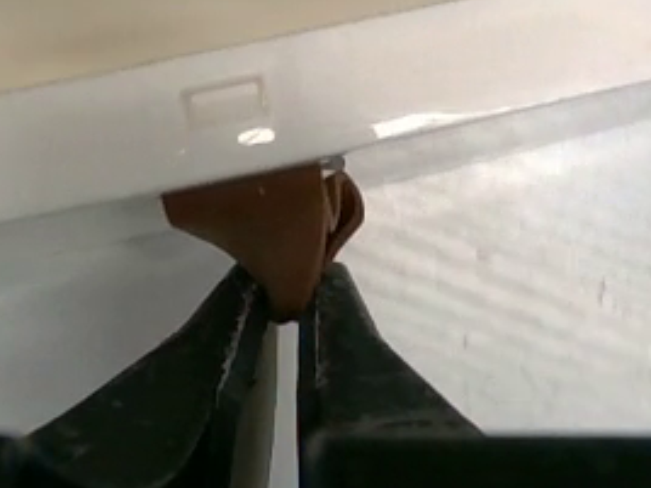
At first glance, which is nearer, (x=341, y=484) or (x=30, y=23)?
(x=341, y=484)

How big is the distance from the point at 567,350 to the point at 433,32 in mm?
92

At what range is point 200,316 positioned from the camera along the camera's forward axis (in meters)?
0.116

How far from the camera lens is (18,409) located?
17.1 centimetres

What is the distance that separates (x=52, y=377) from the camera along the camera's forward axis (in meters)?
0.172

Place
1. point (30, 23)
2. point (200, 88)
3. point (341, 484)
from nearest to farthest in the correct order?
point (341, 484)
point (200, 88)
point (30, 23)

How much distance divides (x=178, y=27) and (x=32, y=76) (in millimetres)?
28

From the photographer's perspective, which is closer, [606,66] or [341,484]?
[341,484]

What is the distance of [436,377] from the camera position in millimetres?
177

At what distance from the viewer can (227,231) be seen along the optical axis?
130 mm

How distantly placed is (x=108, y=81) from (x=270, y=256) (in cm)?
3.8

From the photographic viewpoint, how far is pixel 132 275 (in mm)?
173

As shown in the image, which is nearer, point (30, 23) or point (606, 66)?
point (606, 66)

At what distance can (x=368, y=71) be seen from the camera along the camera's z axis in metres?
0.104

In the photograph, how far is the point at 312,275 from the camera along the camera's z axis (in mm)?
132

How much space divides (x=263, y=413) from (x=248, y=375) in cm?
1.7

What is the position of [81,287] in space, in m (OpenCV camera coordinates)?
(-0.044, 0.008, 0.172)

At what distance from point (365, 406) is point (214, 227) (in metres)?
0.048

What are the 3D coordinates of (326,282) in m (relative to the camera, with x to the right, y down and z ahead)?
(0.000, 0.005, 0.131)

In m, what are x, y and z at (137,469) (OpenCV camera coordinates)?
(-0.014, 0.016, 0.071)

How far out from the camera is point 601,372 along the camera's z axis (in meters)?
0.180

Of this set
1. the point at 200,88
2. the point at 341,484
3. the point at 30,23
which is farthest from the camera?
the point at 30,23
